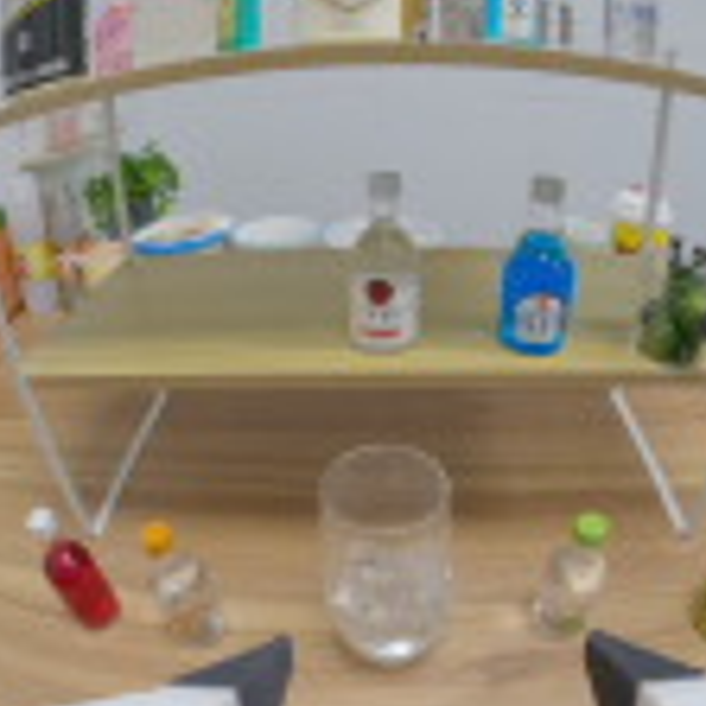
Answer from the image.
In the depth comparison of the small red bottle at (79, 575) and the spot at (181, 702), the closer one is the spot at (181, 702).
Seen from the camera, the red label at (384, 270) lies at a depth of 11.4 inches.
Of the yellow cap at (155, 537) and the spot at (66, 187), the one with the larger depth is the spot at (66, 187).
